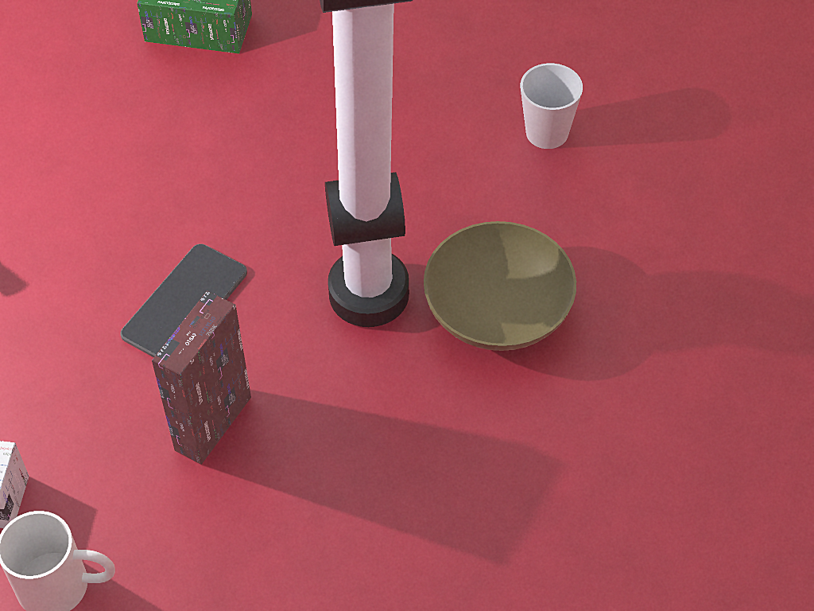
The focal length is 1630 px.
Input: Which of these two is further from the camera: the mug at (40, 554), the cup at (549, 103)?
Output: the cup
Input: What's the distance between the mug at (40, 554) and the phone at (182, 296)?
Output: 35 cm
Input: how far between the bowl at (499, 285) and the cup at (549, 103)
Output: 27 cm
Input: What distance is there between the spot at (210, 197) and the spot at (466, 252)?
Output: 32 cm
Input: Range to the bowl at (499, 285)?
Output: 188 cm
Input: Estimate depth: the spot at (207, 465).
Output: 176 cm
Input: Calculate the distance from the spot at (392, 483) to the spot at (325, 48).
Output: 64 cm
